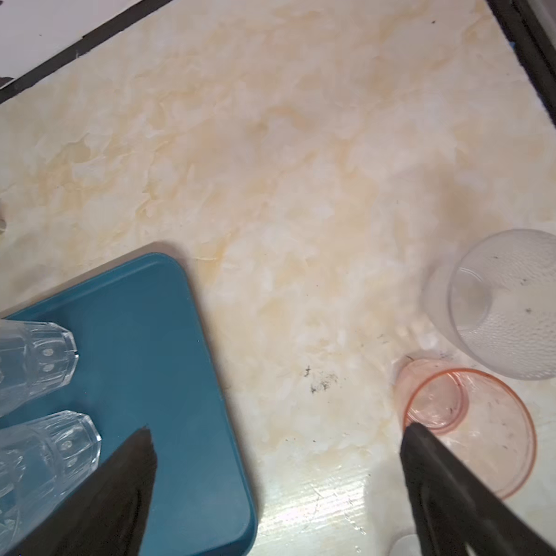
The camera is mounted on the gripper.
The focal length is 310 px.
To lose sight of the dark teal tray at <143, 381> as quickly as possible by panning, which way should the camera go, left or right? Right
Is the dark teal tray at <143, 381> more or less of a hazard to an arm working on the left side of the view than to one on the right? More
